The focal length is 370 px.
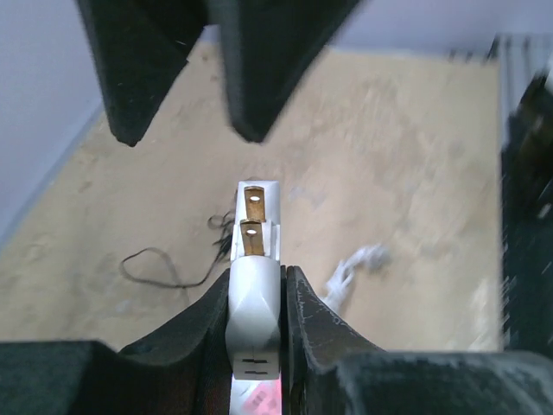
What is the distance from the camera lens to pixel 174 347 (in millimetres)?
79

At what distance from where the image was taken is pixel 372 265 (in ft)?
1.573

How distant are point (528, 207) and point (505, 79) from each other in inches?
10.54

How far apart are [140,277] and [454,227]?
17.05 inches

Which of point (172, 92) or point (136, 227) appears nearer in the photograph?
point (136, 227)

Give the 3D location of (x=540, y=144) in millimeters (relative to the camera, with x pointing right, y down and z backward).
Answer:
(304, -72, -417)

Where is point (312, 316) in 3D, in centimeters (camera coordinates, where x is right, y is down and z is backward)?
(0.9, 2.8, -9.6)

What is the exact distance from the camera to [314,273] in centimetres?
48.5

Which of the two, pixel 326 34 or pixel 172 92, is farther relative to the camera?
pixel 172 92

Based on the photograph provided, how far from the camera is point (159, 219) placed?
0.557 meters

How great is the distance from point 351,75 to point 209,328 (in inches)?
26.64

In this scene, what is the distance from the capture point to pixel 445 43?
27.90 inches

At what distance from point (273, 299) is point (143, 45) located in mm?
126

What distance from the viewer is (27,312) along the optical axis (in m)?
0.498

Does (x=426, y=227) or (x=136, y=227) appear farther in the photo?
(x=136, y=227)

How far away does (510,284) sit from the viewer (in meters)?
0.442

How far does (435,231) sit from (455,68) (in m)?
0.353

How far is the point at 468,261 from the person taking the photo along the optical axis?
1.537 feet

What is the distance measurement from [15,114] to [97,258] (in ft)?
0.956

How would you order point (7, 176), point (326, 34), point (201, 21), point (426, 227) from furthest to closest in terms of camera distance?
point (7, 176)
point (426, 227)
point (201, 21)
point (326, 34)

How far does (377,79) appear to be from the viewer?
0.677 metres

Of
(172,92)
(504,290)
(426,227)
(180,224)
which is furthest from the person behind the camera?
(172,92)

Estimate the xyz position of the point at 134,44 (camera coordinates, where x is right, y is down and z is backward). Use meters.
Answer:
(-0.061, -0.070, -0.161)
